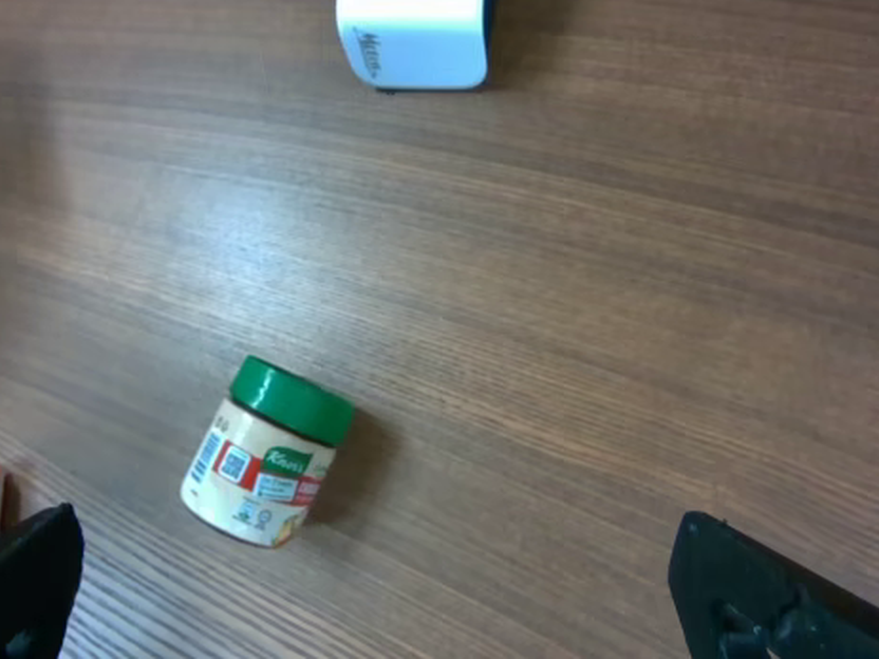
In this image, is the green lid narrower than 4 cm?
Yes.
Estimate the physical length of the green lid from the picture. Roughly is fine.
6 cm.
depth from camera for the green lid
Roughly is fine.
30 cm.
